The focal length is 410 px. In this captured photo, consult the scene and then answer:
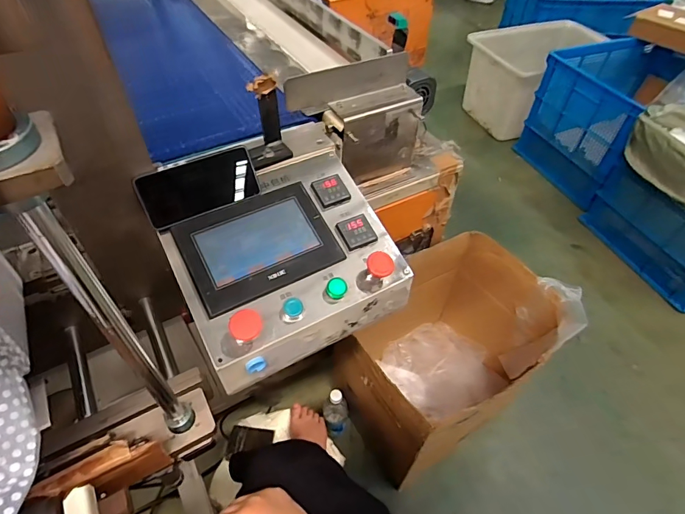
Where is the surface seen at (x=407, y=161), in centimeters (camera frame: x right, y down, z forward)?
(14.0, -20.4, 88.6)

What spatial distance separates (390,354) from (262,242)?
2.916ft

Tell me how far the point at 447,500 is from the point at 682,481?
78.0 centimetres

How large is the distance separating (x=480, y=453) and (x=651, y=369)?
0.77m

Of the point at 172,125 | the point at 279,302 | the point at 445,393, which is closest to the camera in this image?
the point at 279,302

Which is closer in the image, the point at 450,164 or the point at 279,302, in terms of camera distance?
the point at 279,302

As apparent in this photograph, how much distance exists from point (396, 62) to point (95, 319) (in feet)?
2.25

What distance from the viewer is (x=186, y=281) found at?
55.2cm

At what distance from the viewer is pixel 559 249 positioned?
1906 mm

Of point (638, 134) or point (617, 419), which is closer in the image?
point (617, 419)

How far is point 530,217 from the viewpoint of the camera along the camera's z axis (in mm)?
2092

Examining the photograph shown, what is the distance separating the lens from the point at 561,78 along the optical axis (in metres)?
1.87

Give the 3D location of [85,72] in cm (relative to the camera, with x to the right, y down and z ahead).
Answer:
(-28.2, -20.2, 45.3)

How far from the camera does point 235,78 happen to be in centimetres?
84.8

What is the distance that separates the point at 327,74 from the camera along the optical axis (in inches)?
29.34

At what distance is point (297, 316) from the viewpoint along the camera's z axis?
0.56 meters

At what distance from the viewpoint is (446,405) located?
1214 millimetres

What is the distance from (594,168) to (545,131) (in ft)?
1.05

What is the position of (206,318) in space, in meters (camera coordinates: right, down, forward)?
(-0.177, 0.080, 0.535)

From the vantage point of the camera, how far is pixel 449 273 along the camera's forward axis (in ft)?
4.15

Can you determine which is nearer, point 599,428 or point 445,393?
point 445,393

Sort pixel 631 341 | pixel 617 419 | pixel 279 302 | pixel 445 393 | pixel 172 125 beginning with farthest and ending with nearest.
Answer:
pixel 631 341 → pixel 617 419 → pixel 445 393 → pixel 172 125 → pixel 279 302

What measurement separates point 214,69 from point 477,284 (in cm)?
88.9
